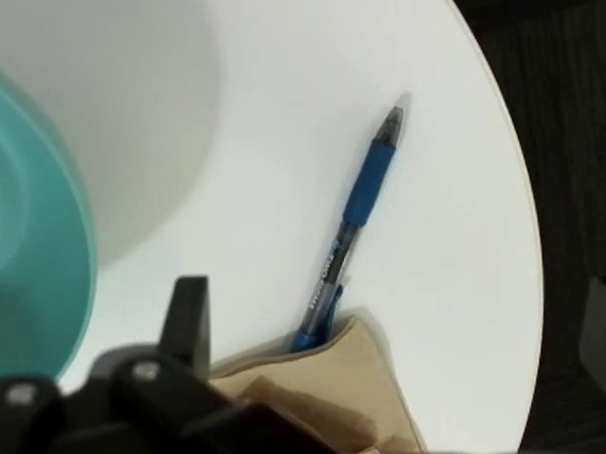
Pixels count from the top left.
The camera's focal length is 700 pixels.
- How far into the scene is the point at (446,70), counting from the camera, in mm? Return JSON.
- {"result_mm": 292}
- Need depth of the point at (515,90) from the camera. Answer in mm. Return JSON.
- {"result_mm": 1093}
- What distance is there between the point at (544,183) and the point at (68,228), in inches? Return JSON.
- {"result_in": 39.6}
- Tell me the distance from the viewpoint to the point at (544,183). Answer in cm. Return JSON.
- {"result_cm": 115.0}
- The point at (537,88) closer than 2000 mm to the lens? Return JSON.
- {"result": true}
